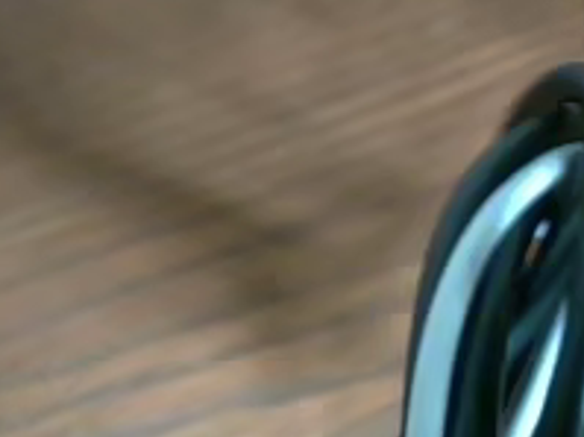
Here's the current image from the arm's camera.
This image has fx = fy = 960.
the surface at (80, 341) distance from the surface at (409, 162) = 11 cm
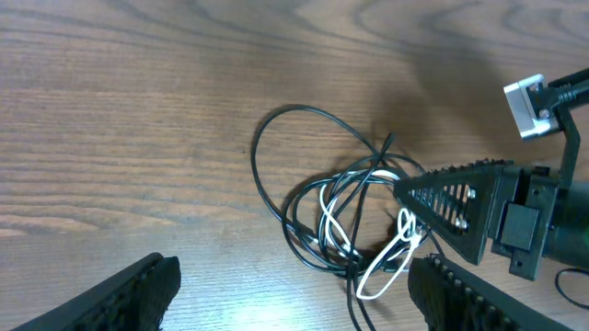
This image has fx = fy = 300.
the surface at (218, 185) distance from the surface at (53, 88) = 19 cm
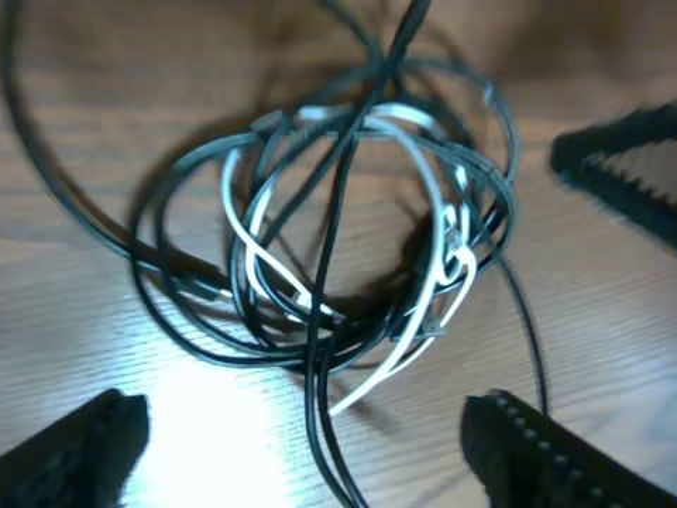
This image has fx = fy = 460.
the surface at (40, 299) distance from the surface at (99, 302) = 2 cm
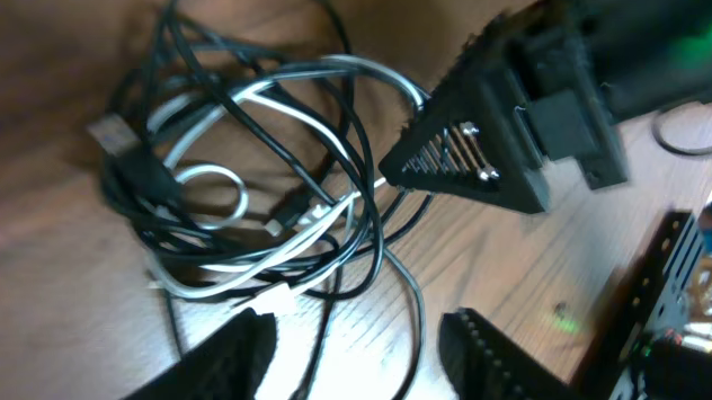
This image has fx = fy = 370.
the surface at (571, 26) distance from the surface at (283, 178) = 15 cm
